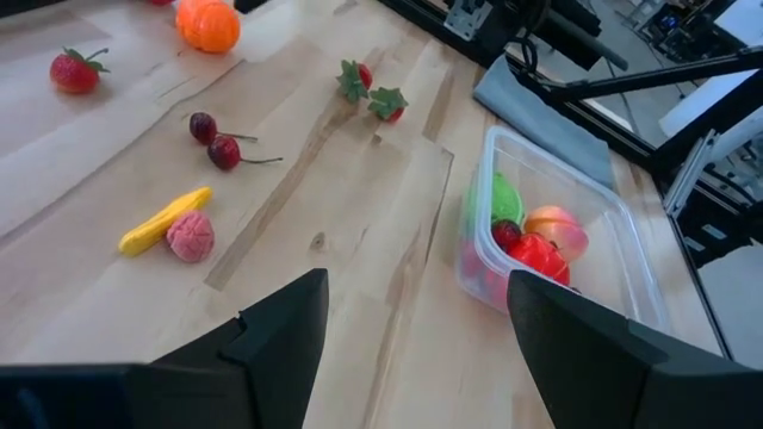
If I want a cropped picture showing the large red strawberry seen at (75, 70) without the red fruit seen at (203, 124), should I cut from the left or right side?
right
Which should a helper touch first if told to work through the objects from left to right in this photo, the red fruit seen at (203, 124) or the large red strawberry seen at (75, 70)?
the large red strawberry
